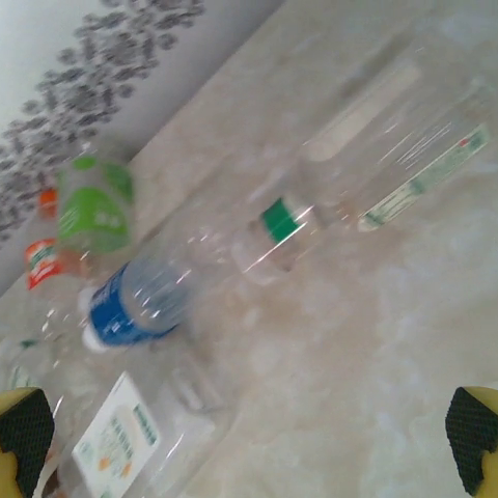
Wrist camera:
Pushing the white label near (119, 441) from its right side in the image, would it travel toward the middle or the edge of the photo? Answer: the edge
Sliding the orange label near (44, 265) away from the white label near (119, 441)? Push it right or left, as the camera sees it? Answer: left
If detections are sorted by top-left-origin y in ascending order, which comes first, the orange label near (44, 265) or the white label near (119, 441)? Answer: the orange label
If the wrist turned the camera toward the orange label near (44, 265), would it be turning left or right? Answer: left
